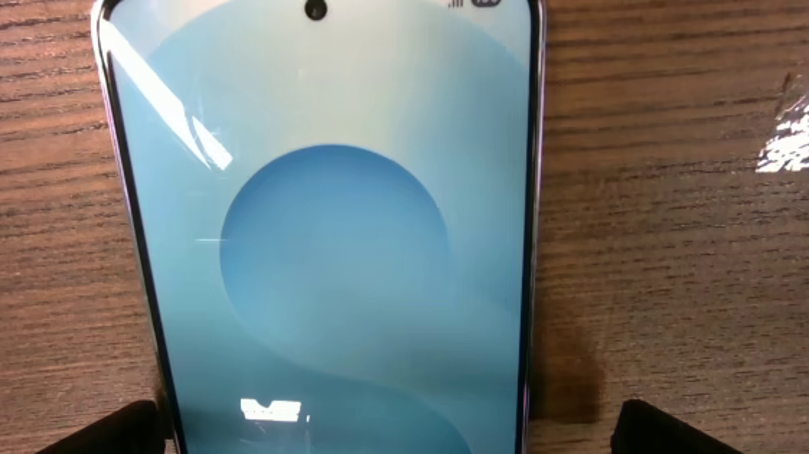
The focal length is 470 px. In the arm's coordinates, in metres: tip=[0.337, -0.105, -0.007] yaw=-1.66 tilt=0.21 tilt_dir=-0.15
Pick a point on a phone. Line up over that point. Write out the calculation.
Phone: pixel (325, 124)
Where the gripper would land: (387, 422)
Offset right in the image ≈ -0.011 m
Offset up in the image ≈ 0.059 m
Image right, in the arm's axes = (cos(yaw), sin(yaw)) = (cos(-1.66), sin(-1.66)) = (-0.089, -0.996)
Image up, in the arm's axes = (-sin(yaw), cos(yaw)) = (0.996, -0.089)
Move = offset right × image right + offset up × image up = -0.011 × (-0.089, -0.996) + 0.059 × (0.996, -0.089) = (0.060, 0.006) m
New position = tip + move = (0.337, -0.105) + (0.060, 0.006) = (0.397, -0.099) m
Length of the move = √(0.060² + 0.006²) = 0.060 m
Already lined up (within 0.02 m)? 0.060 ≥ 0.02, so no
